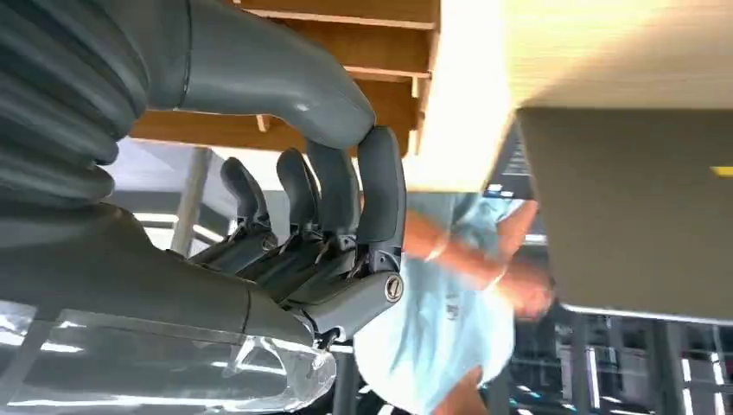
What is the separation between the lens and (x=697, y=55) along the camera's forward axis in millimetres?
311

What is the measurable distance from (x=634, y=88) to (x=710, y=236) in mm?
168

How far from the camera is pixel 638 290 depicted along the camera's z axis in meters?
0.22

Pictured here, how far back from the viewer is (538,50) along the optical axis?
322mm

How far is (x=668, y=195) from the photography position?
0.933ft

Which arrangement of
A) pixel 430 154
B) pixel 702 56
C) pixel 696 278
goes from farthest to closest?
pixel 430 154 → pixel 702 56 → pixel 696 278

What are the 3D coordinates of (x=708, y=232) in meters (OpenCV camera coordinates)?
(0.235, 0.015, 0.255)

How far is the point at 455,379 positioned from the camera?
2.077ft

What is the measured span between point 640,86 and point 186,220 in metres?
1.43

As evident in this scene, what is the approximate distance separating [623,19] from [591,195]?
0.14 metres

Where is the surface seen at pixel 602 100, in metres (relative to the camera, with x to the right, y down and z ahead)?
(0.236, -0.110, 0.371)

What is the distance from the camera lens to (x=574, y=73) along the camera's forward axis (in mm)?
342

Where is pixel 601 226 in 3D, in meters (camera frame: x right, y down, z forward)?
(0.167, 0.012, 0.264)

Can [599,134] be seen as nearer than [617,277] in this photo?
No

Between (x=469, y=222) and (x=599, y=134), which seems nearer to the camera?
(x=599, y=134)

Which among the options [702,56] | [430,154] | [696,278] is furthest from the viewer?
[430,154]

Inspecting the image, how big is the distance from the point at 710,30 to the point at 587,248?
0.685 feet

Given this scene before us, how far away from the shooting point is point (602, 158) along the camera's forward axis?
32.3cm

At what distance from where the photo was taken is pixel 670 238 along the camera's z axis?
253mm

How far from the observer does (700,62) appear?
318 millimetres

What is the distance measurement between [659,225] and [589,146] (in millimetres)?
102

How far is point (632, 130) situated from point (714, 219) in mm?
120
